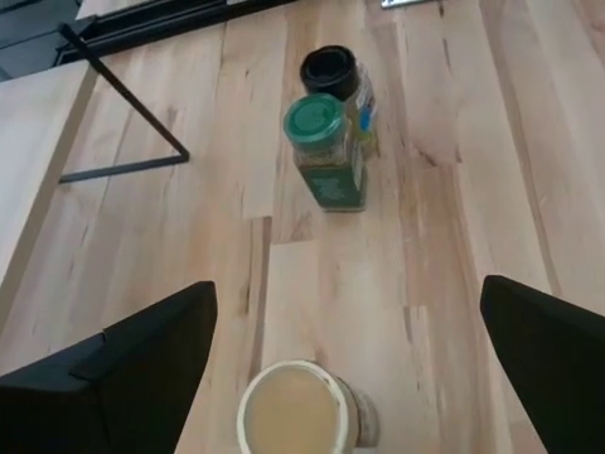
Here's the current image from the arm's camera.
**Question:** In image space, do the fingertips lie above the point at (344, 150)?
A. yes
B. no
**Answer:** B

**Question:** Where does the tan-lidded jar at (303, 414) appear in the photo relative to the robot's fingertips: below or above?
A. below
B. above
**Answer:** A

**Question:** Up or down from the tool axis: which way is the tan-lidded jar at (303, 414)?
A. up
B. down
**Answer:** B

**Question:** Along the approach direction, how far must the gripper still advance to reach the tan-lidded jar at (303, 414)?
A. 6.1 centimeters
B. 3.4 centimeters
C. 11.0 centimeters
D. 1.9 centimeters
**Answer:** A

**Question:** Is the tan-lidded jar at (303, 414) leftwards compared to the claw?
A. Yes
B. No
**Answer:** A

